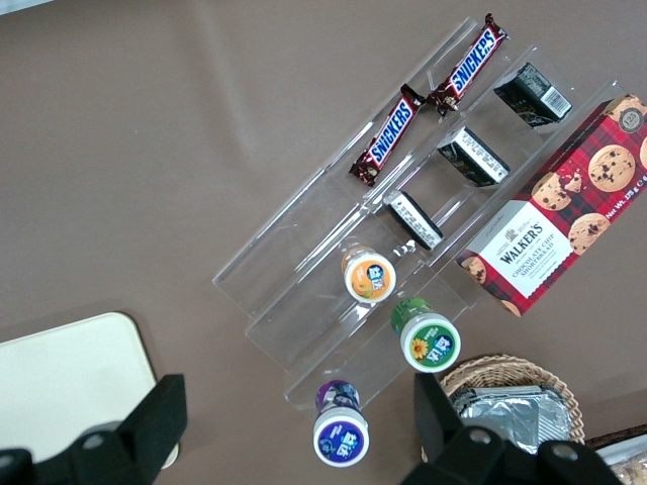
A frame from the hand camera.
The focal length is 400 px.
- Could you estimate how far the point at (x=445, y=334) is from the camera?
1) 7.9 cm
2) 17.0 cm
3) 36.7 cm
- 3) 36.7 cm
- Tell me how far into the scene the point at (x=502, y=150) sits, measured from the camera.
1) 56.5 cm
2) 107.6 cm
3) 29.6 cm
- 1) 56.5 cm
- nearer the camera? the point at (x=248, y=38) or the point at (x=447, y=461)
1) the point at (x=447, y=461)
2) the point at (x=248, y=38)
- 1) the point at (x=447, y=461)
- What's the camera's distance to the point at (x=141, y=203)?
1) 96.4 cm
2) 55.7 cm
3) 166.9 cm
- 2) 55.7 cm
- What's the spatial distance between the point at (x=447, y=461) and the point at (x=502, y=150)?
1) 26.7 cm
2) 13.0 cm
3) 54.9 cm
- 3) 54.9 cm
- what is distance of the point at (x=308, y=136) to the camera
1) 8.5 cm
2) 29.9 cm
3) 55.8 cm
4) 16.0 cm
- 3) 55.8 cm
